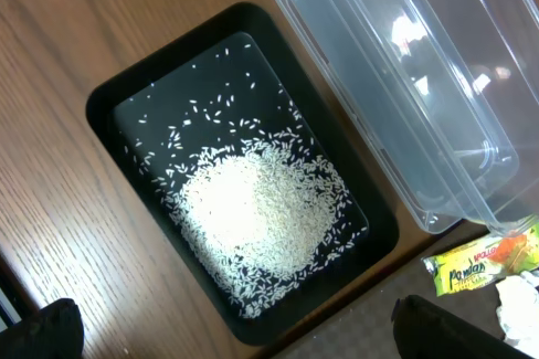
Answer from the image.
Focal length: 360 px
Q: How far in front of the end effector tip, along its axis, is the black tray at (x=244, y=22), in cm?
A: 31.4
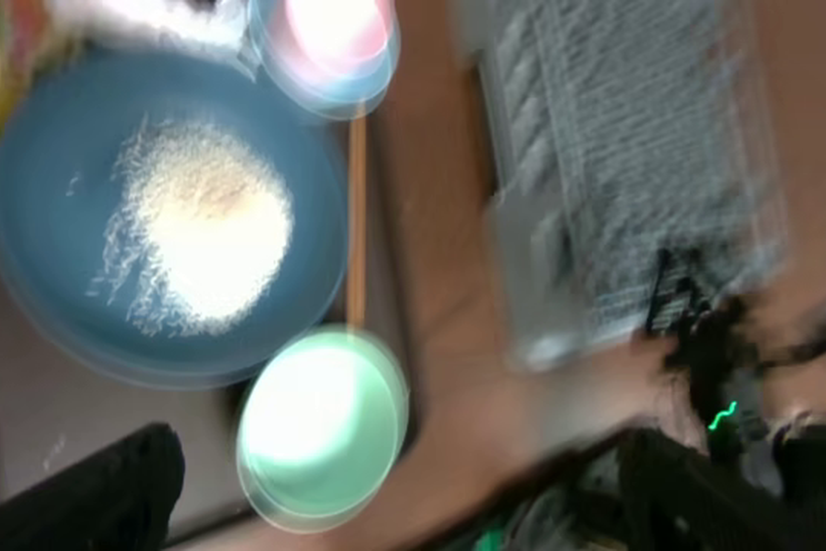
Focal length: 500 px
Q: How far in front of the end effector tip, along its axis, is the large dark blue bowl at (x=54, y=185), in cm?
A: 21.1
